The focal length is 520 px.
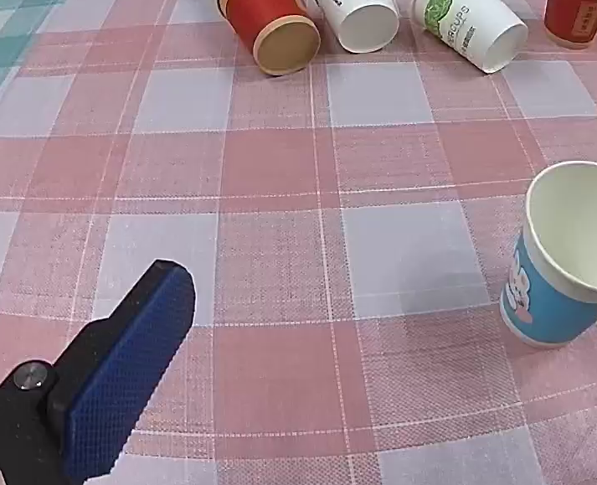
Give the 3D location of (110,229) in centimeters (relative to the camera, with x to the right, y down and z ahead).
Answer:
(-12.3, -0.3, 32.1)

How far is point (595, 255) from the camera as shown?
232 mm

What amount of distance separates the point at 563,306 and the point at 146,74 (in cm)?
36.3

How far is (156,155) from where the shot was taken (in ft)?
1.17

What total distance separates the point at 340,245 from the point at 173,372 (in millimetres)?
123

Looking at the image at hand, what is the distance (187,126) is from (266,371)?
19.6 cm

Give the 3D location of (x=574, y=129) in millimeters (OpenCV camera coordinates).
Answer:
(216, -83, 355)

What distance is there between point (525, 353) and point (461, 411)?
1.97 inches

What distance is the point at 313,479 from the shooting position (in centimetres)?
23.2

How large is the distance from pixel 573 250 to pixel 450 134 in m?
0.15

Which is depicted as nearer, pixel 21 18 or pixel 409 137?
pixel 409 137

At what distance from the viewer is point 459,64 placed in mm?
405

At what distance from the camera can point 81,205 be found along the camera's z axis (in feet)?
1.09

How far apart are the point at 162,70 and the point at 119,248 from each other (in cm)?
17.9

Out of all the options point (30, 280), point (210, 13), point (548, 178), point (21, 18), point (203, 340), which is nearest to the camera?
point (548, 178)

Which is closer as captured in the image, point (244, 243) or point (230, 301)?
point (230, 301)

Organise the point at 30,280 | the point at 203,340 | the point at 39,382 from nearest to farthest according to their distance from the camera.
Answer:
the point at 39,382 → the point at 203,340 → the point at 30,280

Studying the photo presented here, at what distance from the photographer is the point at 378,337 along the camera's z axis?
0.896 feet

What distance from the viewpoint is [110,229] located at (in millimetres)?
320

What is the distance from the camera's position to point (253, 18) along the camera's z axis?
37.5 cm

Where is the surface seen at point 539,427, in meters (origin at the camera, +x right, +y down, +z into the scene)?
(0.116, 0.102, 0.234)

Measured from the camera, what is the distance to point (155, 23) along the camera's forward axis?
458 mm

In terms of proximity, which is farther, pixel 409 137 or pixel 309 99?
pixel 309 99
